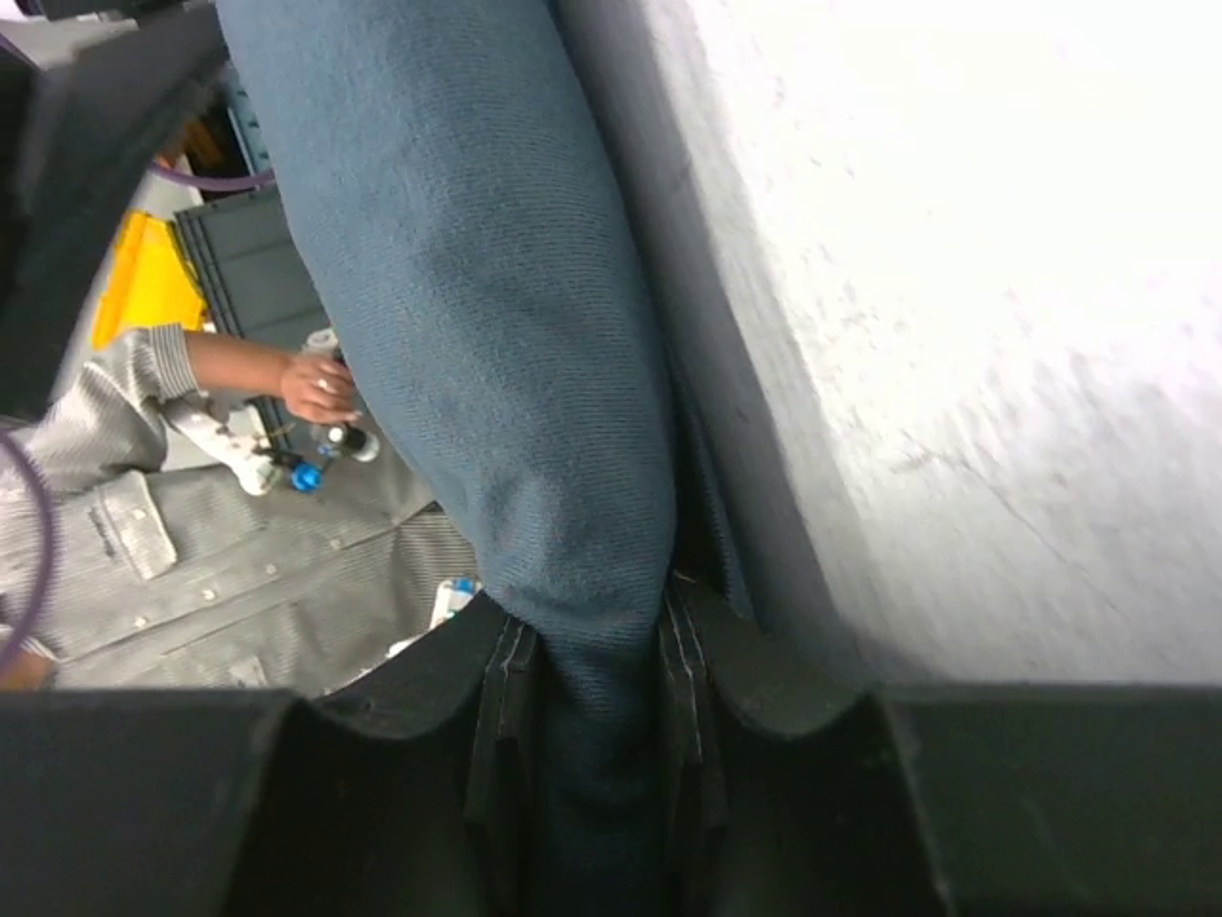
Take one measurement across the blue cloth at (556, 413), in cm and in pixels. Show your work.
Real span ≈ 4.3 cm
Edges: (412, 465), (666, 375)
Apparent span = sqrt((666 - 412)^2 + (465 - 375)^2) = 269 px
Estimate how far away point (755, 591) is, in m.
0.13
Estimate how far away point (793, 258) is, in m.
0.09
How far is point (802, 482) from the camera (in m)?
0.10
